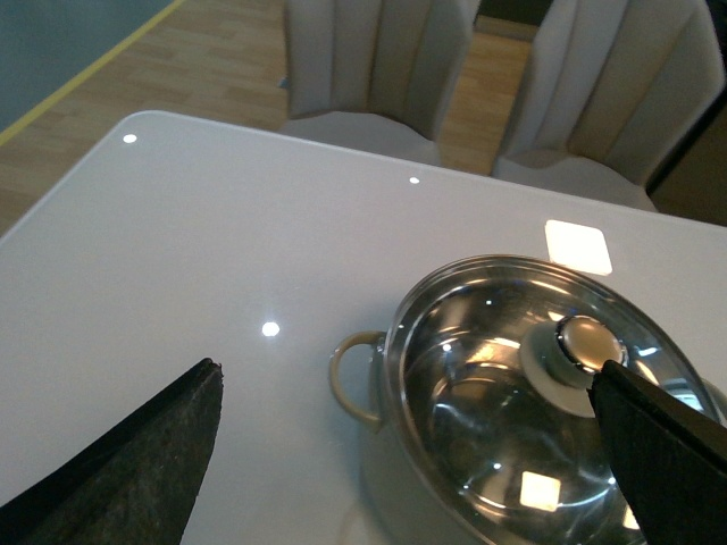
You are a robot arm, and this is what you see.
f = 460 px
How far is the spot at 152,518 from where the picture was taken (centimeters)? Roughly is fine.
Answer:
7
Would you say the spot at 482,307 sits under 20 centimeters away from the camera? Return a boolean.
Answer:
False
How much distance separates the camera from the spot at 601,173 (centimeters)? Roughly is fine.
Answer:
131
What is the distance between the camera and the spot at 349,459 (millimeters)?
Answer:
406
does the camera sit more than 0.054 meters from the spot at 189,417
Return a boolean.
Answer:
True
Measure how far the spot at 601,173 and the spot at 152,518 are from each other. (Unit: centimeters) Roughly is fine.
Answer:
148
